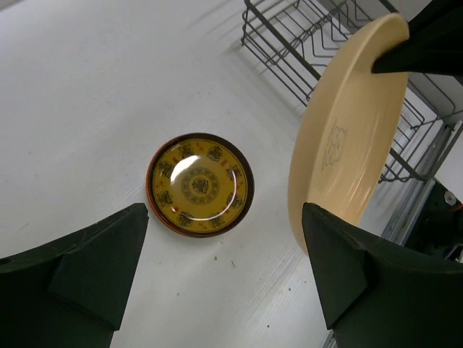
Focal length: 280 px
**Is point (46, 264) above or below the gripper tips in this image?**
Below

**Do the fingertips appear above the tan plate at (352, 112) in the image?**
No

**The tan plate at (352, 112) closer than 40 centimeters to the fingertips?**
Yes

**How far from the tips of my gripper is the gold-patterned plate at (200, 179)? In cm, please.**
~26.7 centimeters

